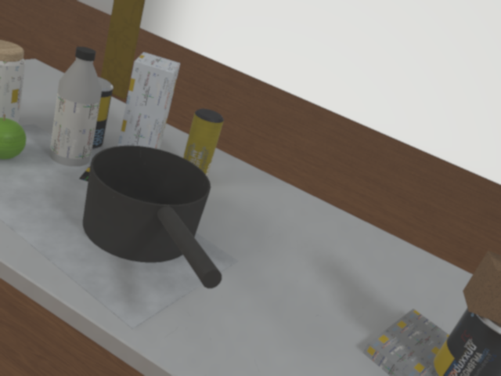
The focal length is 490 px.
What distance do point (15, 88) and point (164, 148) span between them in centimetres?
29.8

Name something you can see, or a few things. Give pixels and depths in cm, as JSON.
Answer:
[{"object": "pot", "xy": [142, 221], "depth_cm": 63.7}, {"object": "can", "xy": [203, 138], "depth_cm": 86.6}]

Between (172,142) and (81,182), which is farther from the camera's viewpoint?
(172,142)

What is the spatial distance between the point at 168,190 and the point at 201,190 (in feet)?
0.249

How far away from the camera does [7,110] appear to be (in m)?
0.845

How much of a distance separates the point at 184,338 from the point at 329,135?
3.975 metres

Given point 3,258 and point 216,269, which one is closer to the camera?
point 216,269

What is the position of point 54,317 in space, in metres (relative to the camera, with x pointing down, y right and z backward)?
(0.446, -0.675, -1.695)

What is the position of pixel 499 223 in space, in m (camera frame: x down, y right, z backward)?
(0.272, 1.903, -3.758)

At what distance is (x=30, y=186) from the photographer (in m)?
0.749

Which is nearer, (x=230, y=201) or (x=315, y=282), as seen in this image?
(x=315, y=282)

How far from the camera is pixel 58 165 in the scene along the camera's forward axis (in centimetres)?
82.6

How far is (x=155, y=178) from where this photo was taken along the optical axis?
792 millimetres

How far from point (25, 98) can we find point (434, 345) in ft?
2.939

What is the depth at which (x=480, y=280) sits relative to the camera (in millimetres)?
569

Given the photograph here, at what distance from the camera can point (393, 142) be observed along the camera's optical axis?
4829 mm

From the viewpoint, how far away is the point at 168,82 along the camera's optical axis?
2.724ft

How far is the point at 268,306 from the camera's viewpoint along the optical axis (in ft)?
2.206
